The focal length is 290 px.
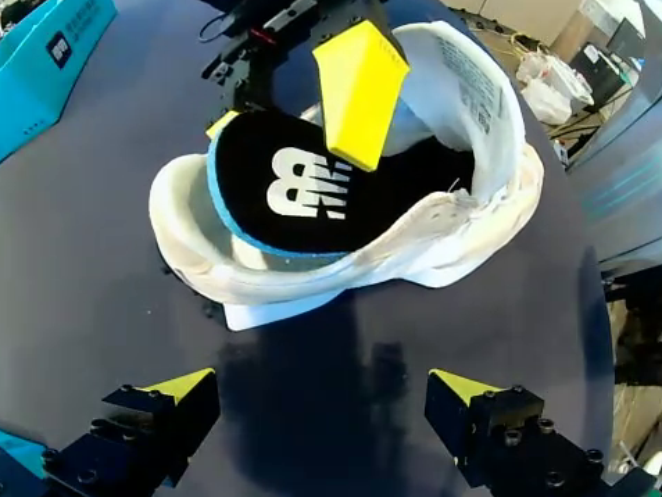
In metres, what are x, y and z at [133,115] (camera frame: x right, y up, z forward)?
(-0.215, 0.150, 0.246)

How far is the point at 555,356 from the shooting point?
0.205 metres

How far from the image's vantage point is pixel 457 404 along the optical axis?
8.3cm

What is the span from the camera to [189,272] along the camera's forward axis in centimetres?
11.1

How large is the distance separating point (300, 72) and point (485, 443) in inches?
13.11

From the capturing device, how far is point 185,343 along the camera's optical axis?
0.616ft

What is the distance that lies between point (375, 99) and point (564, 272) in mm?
278

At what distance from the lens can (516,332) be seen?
0.688ft

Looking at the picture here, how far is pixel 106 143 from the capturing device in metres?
0.234

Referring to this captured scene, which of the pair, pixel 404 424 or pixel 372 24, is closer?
pixel 372 24

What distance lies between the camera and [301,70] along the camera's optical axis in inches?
10.88

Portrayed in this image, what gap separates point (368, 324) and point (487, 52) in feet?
1.460

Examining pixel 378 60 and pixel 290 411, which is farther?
pixel 290 411

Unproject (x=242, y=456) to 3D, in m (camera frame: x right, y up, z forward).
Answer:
(-0.064, -0.149, 0.166)

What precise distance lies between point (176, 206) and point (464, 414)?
0.126m

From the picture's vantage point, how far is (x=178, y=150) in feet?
0.771

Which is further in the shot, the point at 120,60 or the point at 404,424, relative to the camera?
the point at 120,60

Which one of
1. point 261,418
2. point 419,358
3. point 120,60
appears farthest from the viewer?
point 120,60

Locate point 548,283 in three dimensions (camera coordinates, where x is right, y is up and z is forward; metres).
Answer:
(0.211, -0.031, 0.226)

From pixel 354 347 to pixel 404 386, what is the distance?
4.8 centimetres

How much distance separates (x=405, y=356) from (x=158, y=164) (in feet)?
0.872

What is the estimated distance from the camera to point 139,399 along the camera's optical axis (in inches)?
2.28

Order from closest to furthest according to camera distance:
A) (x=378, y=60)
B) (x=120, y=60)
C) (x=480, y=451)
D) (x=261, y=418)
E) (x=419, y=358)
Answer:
1. (x=480, y=451)
2. (x=378, y=60)
3. (x=261, y=418)
4. (x=419, y=358)
5. (x=120, y=60)
